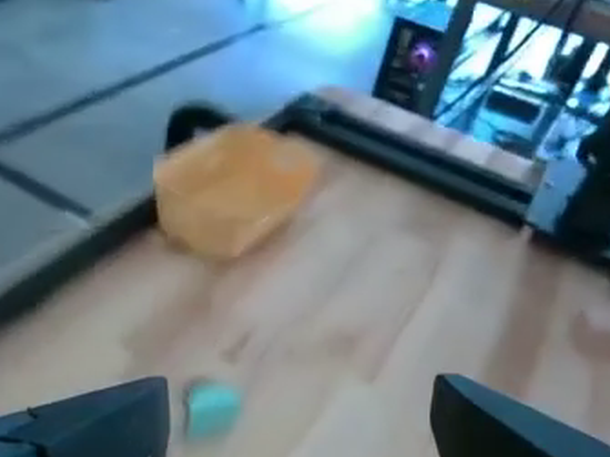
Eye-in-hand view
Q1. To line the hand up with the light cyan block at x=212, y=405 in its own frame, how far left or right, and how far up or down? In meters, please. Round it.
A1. 0.03 to the left and 0.14 down

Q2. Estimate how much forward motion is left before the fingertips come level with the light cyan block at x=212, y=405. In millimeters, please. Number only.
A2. 241

